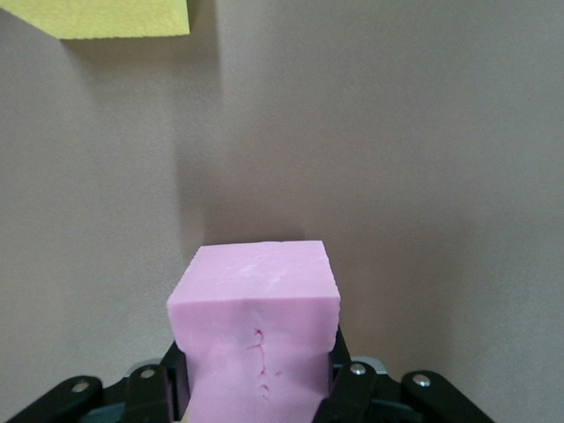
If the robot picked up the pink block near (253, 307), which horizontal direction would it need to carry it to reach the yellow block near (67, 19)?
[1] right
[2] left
2

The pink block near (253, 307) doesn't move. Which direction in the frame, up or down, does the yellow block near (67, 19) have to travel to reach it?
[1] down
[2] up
1

